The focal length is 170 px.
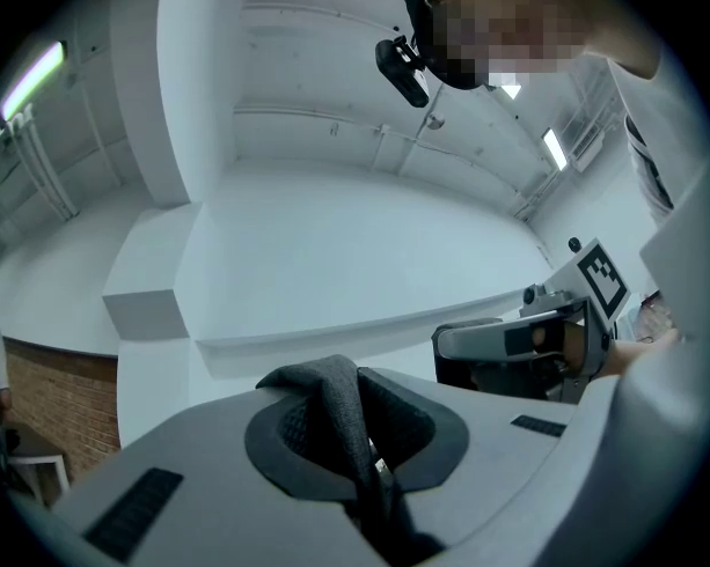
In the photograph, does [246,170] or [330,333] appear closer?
[330,333]

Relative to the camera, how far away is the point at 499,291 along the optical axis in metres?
1.360

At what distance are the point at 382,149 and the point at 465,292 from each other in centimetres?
171.3

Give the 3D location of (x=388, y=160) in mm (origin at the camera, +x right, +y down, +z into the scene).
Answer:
(401, -1452, 1806)

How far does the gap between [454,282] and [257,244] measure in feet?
4.422

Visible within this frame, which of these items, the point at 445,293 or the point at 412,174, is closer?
the point at 445,293

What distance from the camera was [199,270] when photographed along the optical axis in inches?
27.52

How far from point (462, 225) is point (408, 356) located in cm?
162.2

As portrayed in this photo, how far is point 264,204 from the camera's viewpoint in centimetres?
111.7

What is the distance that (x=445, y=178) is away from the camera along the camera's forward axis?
6.887 feet

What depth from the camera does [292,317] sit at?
76.7cm

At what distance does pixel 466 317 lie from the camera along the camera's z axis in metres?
1.237

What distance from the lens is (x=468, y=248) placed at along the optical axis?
153.7 cm

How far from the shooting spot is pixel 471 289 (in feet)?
4.040

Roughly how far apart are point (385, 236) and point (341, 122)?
1.322m

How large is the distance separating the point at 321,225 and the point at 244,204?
1.937ft

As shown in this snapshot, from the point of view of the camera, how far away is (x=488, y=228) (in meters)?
1.989

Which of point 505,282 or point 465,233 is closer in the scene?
point 505,282

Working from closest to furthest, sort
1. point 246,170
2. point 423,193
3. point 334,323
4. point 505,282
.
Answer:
point 334,323 < point 246,170 < point 505,282 < point 423,193

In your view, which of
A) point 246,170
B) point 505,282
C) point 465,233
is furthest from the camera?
point 465,233

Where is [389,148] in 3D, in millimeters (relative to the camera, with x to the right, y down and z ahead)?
(400, -1528, 1689)

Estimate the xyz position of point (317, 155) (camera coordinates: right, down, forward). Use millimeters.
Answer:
(-393, -1390, 1635)

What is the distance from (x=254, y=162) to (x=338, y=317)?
176.3cm
